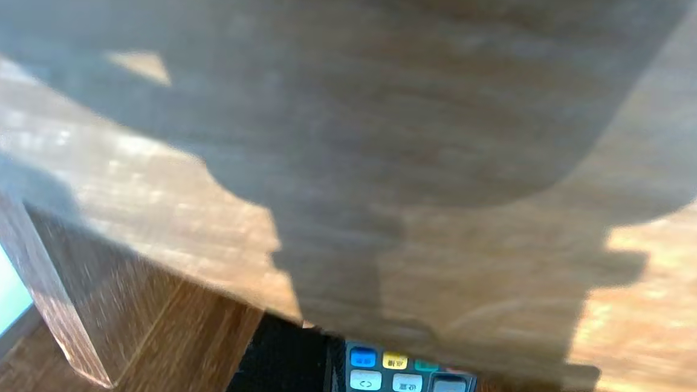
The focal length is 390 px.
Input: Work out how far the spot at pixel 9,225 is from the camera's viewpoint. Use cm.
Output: ~9.8 cm
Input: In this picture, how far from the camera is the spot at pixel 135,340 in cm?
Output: ~16.1 cm
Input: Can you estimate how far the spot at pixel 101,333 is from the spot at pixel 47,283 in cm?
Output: ~3.4 cm
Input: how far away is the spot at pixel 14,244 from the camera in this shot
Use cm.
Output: ~10.3 cm
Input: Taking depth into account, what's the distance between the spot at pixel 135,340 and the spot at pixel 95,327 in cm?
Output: ~3.3 cm
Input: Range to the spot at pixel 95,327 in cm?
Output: ~13.2 cm
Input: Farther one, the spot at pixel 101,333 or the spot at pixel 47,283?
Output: The spot at pixel 101,333
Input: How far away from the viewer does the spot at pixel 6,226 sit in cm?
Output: ~9.9 cm
